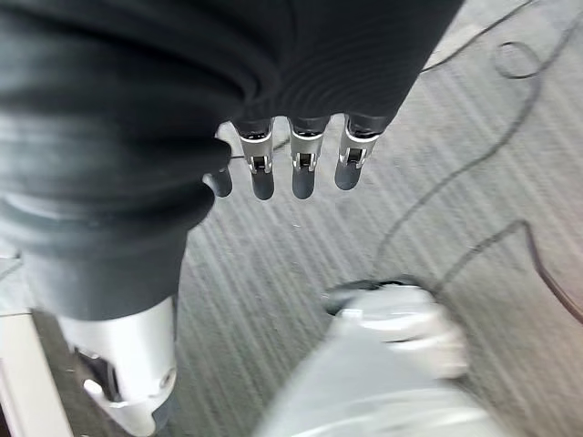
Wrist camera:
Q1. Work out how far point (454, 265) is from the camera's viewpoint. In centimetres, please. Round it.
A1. 60

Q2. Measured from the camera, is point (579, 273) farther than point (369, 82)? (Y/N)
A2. Y

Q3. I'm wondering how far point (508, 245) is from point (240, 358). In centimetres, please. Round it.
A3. 63

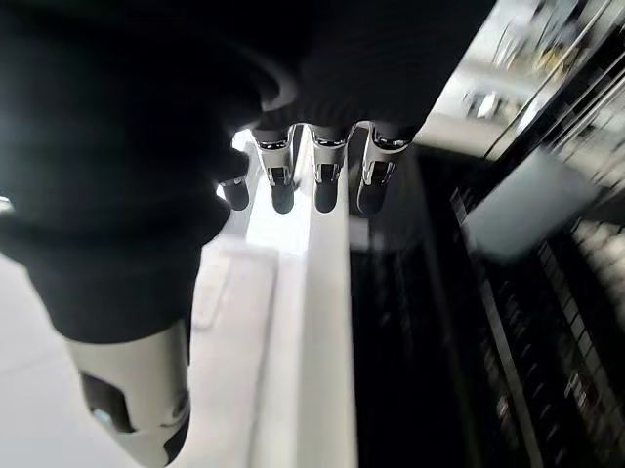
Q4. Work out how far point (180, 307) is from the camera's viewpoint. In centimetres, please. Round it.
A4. 7

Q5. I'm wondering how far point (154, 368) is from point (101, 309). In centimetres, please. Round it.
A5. 2

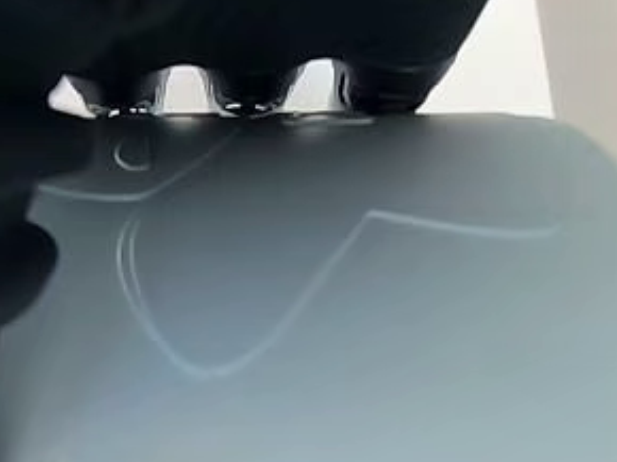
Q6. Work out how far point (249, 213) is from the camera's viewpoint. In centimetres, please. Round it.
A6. 10

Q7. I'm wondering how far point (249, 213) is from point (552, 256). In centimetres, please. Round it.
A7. 5

